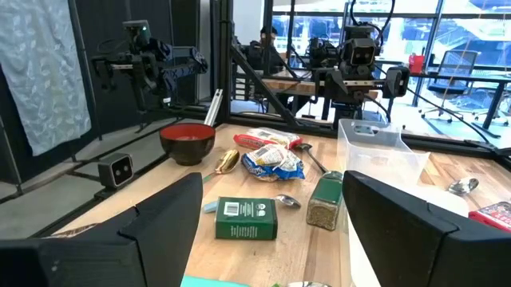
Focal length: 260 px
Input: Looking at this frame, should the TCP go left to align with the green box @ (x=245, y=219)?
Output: Yes.
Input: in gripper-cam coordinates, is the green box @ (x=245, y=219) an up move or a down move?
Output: Down.
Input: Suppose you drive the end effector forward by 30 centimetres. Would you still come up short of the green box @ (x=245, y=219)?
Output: No.
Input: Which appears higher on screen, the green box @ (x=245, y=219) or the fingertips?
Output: The fingertips.
